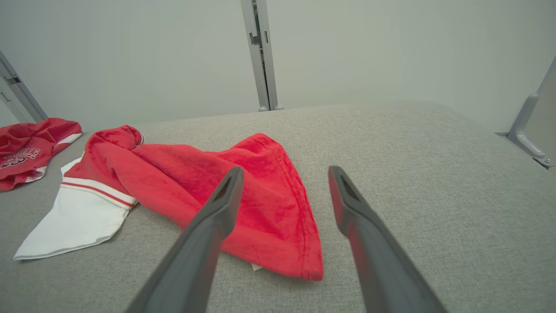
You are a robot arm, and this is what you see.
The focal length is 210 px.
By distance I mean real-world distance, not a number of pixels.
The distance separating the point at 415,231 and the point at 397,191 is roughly 0.055 m.
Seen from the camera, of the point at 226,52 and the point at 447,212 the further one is the point at 226,52.
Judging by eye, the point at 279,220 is 0.233 m from the camera.
